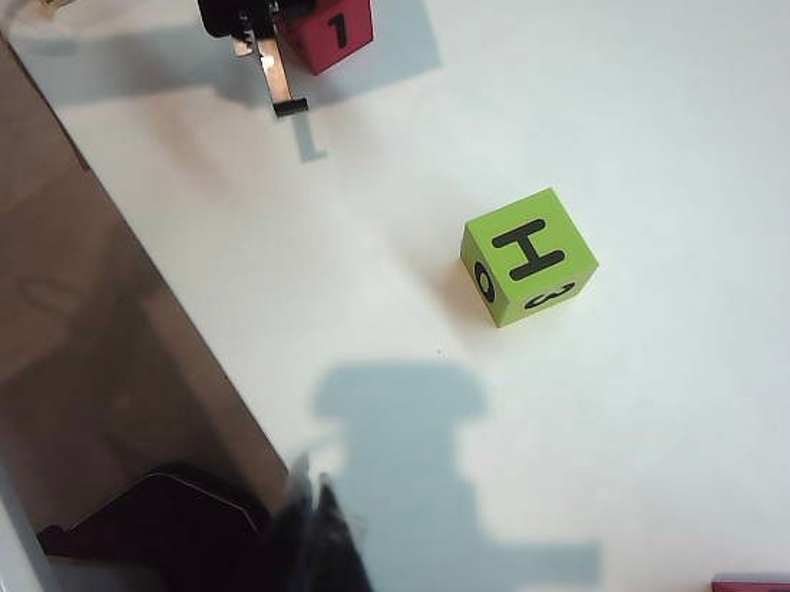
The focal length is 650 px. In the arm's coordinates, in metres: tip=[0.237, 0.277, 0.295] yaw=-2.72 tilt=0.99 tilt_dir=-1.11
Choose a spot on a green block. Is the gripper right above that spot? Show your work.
Green block: at (528, 258)
Spot straight below the gripper: (387, 540)
Gap right in the picture ≈ 0.073 m
Gap up in the picture ≈ 0.134 m
Picture right, in the arm's axes = (cos(yaw), sin(yaw)) = (cos(-2.72), sin(-2.72)) = (-0.912, -0.409)
Picture up, in the arm's axes = (-sin(yaw), cos(yaw)) = (0.409, -0.912)
Move = gap right × picture right + gap up × picture up = 0.073 × (-0.912, -0.409) + 0.134 × (0.409, -0.912) = (-0.012, -0.152) m
Goal = tip + move = (0.237, 0.277) + (-0.012, -0.152) = (0.225, 0.125) m
Length of the move = √((-0.012)² + (-0.152)²) = 0.152 m
Lined up (within 0.02 m)? 0.152 ≥ 0.02, so no
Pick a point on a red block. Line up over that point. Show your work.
Red block: at (336, 29)
Spot straight below the gripper: (387, 540)
Gap right in the picture ≈ -0.036 m
Gap up in the picture ≈ 0.303 m
Picture right, in the arm's axes = (cos(yaw), sin(yaw)) = (cos(-2.72), sin(-2.72)) = (-0.912, -0.409)
Picture up, in the arm's axes = (-sin(yaw), cos(yaw)) = (0.409, -0.912)
Move = gap right × picture right + gap up × picture up = -0.036 × (-0.912, -0.409) + 0.303 × (0.409, -0.912) = (0.157, -0.262) m
Goal = tip + move = (0.237, 0.277) + (0.157, -0.262) = (0.394, 0.015) m
Length of the move = √(0.157² + (-0.262)²) = 0.305 m
Already lined up (within 0.02 m)? 0.305 ≥ 0.02, so no
